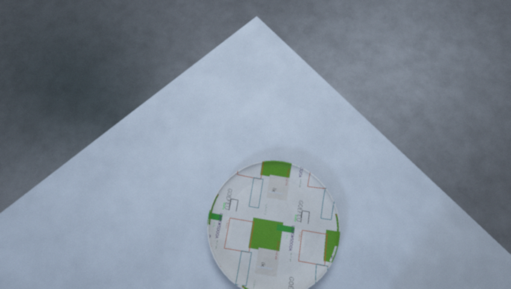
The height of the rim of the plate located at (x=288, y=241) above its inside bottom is 0.011 m.
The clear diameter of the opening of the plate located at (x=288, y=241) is 0.172 m.
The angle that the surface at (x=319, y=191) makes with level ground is 24°.
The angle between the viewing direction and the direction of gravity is 16°.
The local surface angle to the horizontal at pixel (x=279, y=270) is 0°.
